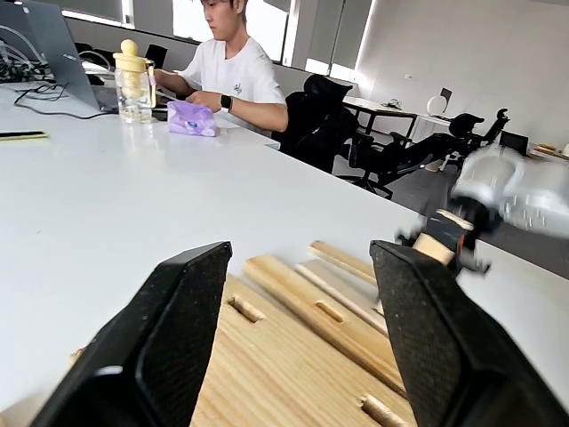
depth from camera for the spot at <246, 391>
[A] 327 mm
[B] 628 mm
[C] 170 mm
C

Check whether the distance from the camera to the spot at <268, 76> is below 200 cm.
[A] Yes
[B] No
A

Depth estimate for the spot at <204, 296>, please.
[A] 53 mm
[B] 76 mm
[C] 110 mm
B

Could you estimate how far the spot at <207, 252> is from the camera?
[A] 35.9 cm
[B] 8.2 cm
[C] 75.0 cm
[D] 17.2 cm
B

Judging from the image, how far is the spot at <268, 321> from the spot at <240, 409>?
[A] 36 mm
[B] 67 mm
B

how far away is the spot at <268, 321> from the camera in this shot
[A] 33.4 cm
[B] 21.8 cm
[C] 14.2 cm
B

